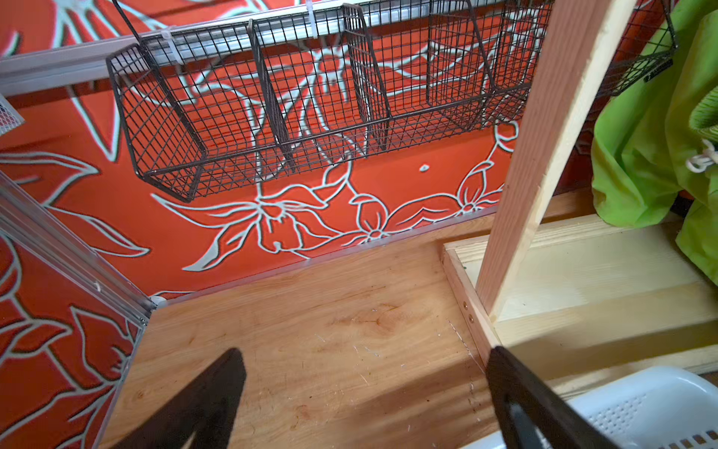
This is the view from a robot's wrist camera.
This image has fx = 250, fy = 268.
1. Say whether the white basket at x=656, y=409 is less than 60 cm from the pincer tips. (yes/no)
Yes.
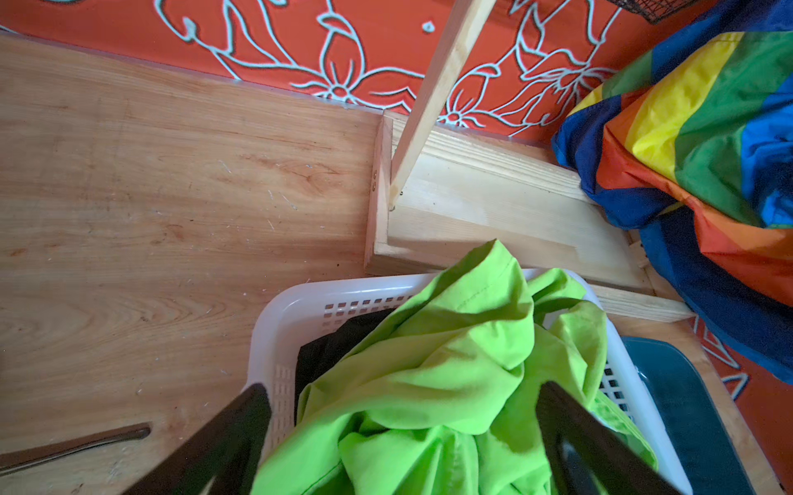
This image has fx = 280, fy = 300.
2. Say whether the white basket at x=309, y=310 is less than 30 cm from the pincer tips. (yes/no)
Yes.
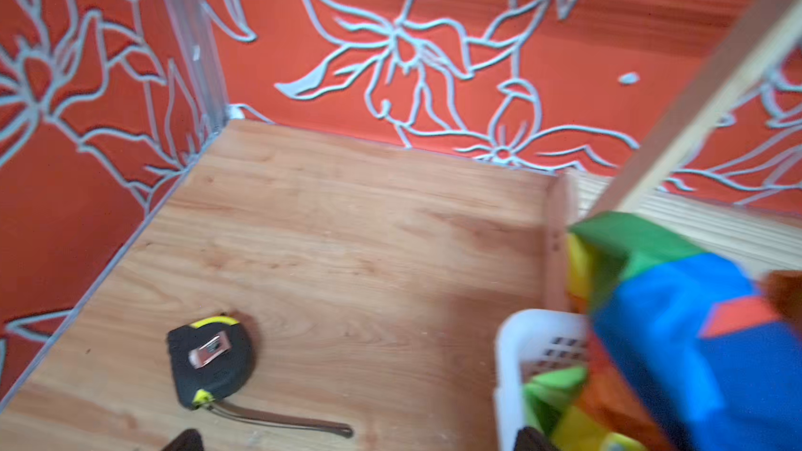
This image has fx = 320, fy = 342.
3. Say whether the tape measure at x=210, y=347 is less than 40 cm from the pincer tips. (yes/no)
Yes.
